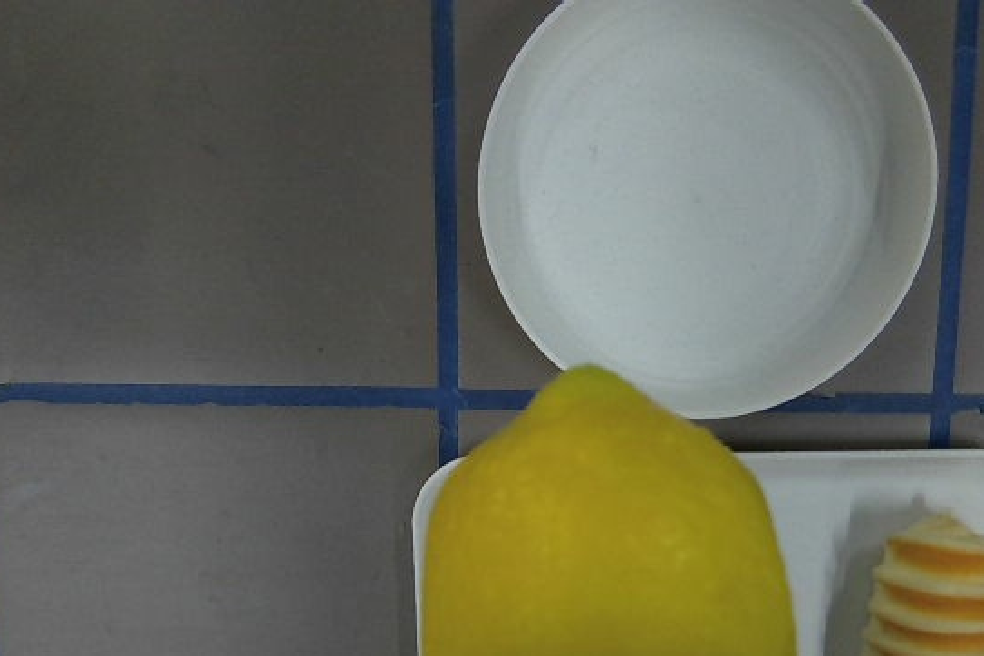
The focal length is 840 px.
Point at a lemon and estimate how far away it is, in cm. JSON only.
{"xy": [609, 647], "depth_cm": 12.0}
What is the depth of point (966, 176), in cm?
38.9
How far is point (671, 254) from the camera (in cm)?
39.3
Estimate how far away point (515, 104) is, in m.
0.366
